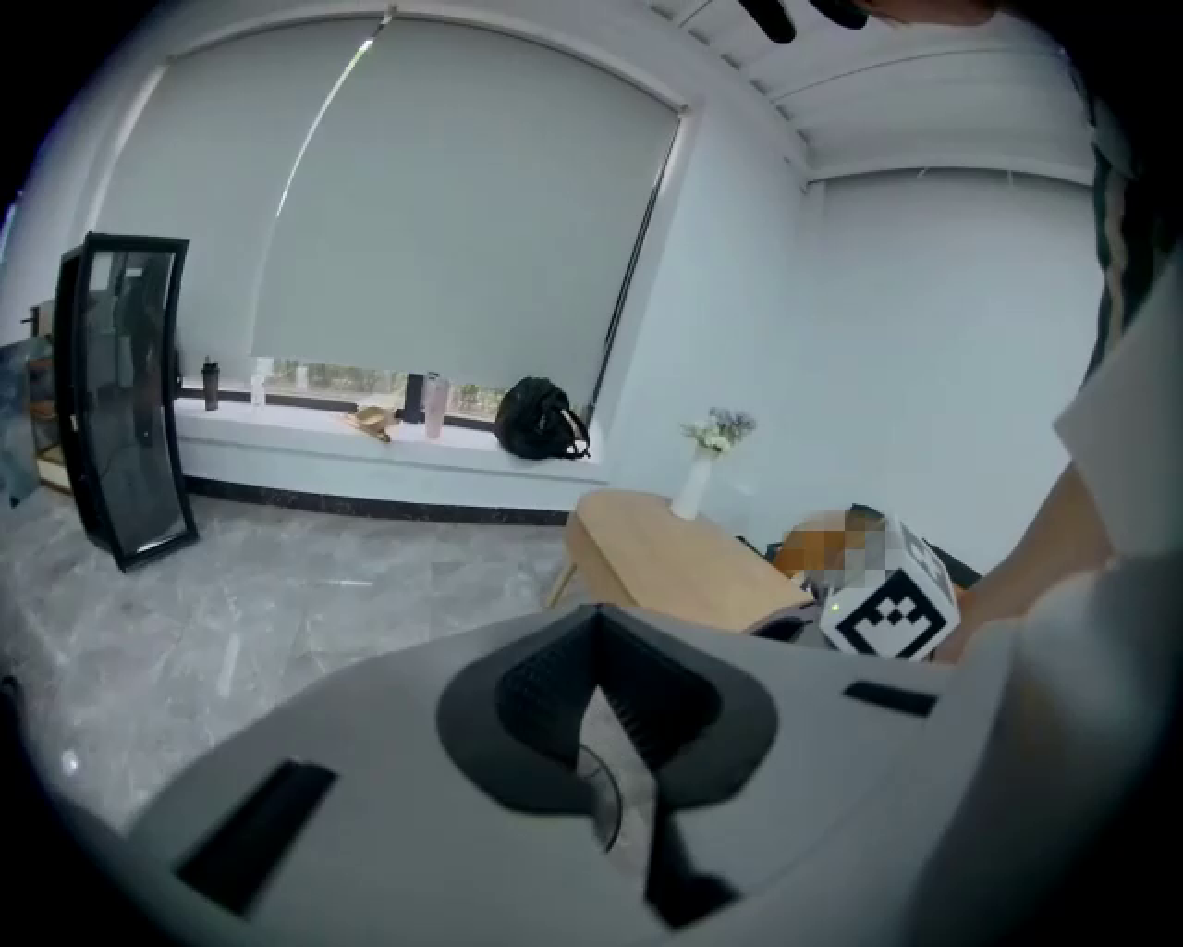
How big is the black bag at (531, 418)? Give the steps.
Physical size ~ 37.4 cm
Endpoints: (496, 418), (579, 418)
Size in pixels = 579 - 496 = 83 px
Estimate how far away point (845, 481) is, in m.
1.174
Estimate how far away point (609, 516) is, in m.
0.728
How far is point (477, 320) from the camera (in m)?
1.109
